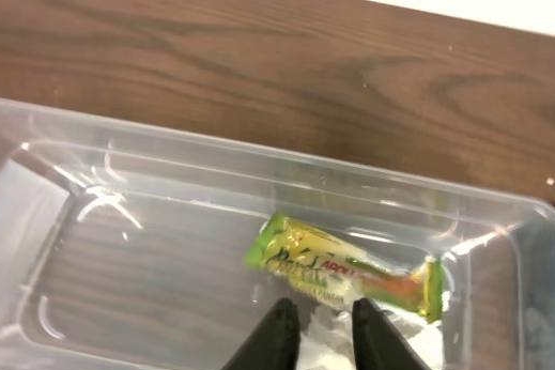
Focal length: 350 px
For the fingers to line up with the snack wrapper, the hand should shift 0.8 cm to the right.
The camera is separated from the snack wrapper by 23.5 cm.
